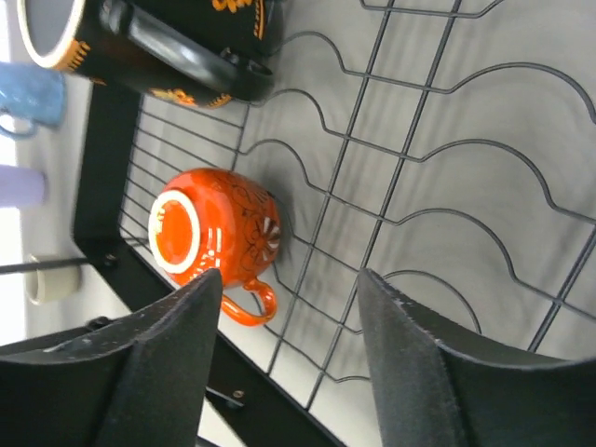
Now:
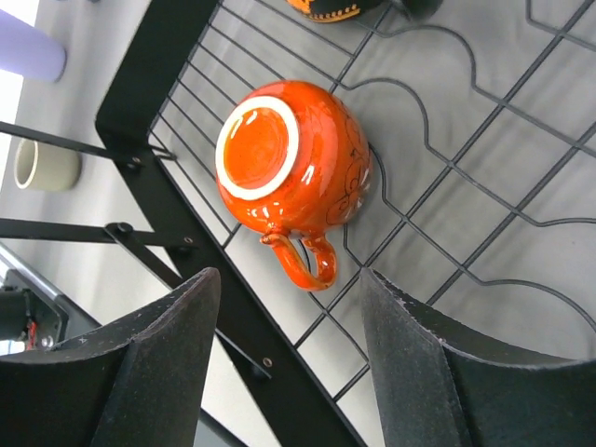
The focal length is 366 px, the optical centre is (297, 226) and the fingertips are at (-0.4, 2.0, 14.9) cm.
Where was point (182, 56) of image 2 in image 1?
[126, 160]
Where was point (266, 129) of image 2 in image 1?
[176, 216]
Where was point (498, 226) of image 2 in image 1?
[372, 233]
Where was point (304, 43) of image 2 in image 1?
[209, 127]
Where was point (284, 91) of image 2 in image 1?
[182, 183]
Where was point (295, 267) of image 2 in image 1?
[240, 311]
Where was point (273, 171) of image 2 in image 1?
[188, 246]
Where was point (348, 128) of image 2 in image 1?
[235, 195]
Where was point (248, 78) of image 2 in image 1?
[179, 165]
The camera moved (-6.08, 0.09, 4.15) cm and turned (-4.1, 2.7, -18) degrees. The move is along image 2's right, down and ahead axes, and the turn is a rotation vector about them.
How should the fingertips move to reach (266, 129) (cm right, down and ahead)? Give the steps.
Match in image 1: (176, 216)
Lens distortion: small
Corrected for the turn = (176, 216) rotated by (4.1, -2.7, 18) degrees = (169, 149)
Parallax in x = 169 - 266 = -97 px
Pixels from centre = 169 - 297 = -128 px
Depth = (focal length * move right - pixels from centre * move ahead) / parallax = (366 * (-6.08) - (-128) * 4.15) / (-97) = (-2225.28 - (-531.2)) / (-97) = -1694.08 / (-97) = 17.5 cm
Right of the camera = (x - centre x) * depth / focal length = (266 - 297) * 17.5 / 366 = -1.5 cm
Down from the camera = (y - centre y) * depth / focal length = (129 - 226) * 17.5 / 366 = -4.6 cm
Offset = (right, down, depth) - fingertips = (-1.5, -4.6, 17.5) - (-0.4, 2.0, 14.9) = (-1.1, -6.6, 2.6) cm
Would closing now pinch that exact spot? no
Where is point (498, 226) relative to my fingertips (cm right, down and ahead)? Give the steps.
Match in image 1: (372, 233)
Lens distortion: small
Corrected for the turn = (372, 233) rotated by (4.1, -2.7, 18) degrees = (353, 227)
Parallax in x = 353 - 498 = -145 px
Pixels from centre = 353 - 297 = 56 px
Depth = (focal length * move right - pixels from centre * move ahead) / parallax = (366 * (-6.08) - 56 * 4.15) / (-145) = (-2225.28 - 232.4) / (-145) = -2457.68 / (-145) = 16.9 cm
Right of the camera = (x - centre x) * depth / focal length = (498 - 297) * 16.9 / 366 = 9.3 cm
Down from the camera = (y - centre y) * depth / focal length = (226 - 226) * 16.9 / 366 = 0.0 cm
Offset = (right, down, depth) - fingertips = (9.3, 0.0, 16.9) - (-0.4, 2.0, 14.9) = (9.7, -2.0, 2.0) cm
Would closing now pinch that exact spot? no
